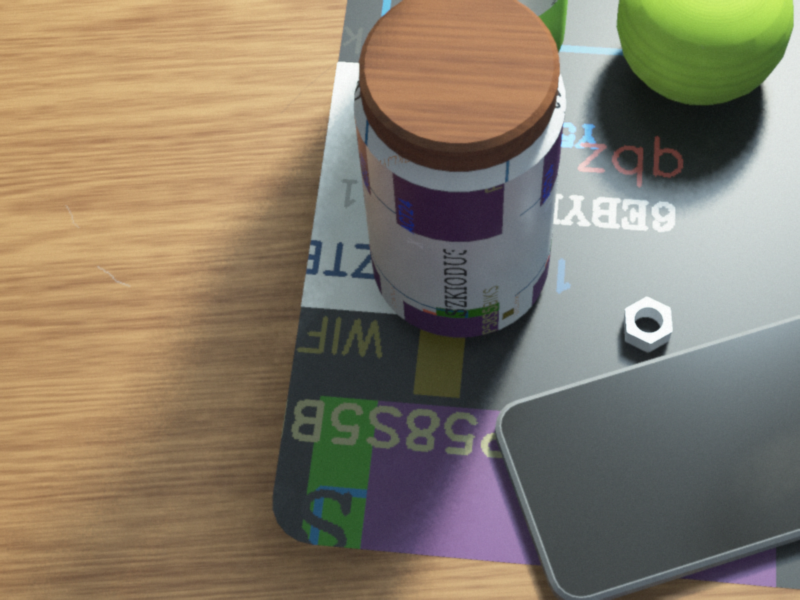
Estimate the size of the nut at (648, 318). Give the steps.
True span ≈ 2.0 cm
Endpoints: (648, 298), (648, 352)
Span in pixels = 352 - 298 = 54 px
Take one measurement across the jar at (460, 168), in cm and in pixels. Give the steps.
True span ≈ 6.3 cm
Endpoints: (361, 168), (558, 168)
Span in pixels = 558 - 361 = 197 px
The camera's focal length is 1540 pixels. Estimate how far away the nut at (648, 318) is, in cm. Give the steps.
Distance = focal length * true span / span in pixels = 1540 * 2.0 / 54 = 57.0 cm
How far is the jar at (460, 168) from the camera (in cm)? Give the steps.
Distance = focal length * true span / span in pixels = 1540 * 6.3 / 197 = 49.2 cm
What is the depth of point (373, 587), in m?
0.525
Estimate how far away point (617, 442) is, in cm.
53.6
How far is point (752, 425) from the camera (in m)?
0.537
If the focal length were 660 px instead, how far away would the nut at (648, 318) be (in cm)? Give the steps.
Distance = focal length * true span / span in pixels = 660 * 2.0 / 54 = 24.4 cm
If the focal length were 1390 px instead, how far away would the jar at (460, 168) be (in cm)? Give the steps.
Distance = focal length * true span / span in pixels = 1390 * 6.3 / 197 = 44.5 cm
